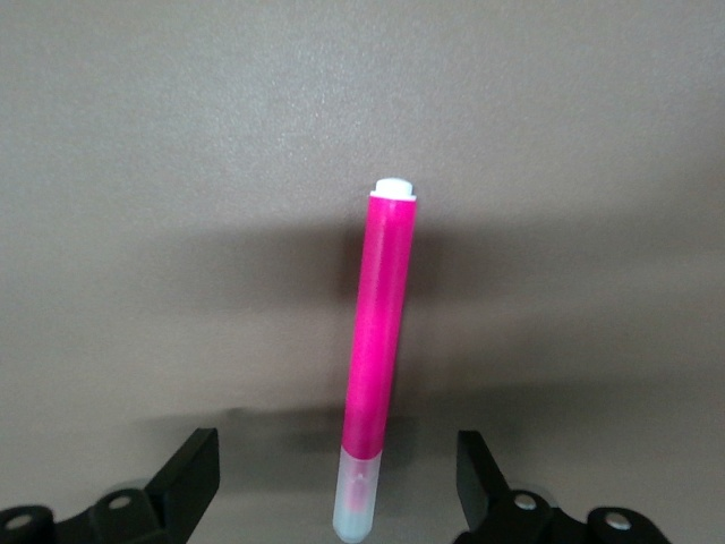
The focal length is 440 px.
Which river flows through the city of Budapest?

The Danube

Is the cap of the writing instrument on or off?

The cap is on.

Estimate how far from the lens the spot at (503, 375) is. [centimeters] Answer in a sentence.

That's 16 cm.

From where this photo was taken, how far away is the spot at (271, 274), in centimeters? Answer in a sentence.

Its depth is about 15 cm.

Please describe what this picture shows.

A bright pink marker with a translucent cap and a white end lies on a plain greyish surface between two black gripper fingers.

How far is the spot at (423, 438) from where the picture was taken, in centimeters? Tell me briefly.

Somewhere near 16 cm.

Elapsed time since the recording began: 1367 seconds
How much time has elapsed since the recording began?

1367 seconds

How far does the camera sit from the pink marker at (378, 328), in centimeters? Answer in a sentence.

It's roughly 14 cm from the lens.

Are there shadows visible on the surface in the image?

Yes, there are.

